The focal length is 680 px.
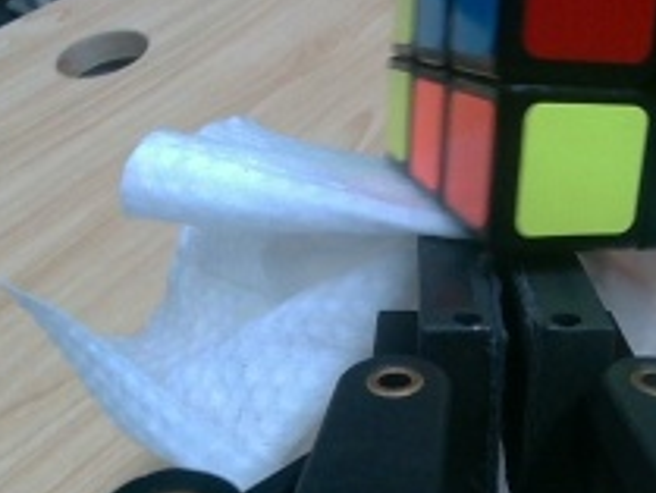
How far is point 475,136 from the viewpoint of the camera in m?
0.077

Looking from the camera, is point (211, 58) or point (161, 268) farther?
point (211, 58)

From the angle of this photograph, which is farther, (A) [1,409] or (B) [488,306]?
(A) [1,409]

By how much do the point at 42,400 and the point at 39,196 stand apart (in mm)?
108

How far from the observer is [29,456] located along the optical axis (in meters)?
0.215

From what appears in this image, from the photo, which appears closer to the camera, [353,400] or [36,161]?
[353,400]

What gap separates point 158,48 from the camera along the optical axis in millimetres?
382

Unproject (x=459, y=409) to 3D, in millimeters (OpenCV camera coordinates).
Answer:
(15, 19, 77)

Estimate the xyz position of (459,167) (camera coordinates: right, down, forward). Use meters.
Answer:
(0.016, -0.010, 0.083)

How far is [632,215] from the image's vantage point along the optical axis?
0.074 meters

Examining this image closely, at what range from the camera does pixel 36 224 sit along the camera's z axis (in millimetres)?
291

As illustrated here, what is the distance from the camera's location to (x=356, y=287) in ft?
0.391

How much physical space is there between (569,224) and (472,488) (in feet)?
0.106

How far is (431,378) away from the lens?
0.232 feet

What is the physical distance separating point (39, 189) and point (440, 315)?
268 millimetres

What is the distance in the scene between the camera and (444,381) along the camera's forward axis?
0.070m

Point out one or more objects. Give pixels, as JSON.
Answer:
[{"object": "white wipe", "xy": [246, 331]}]
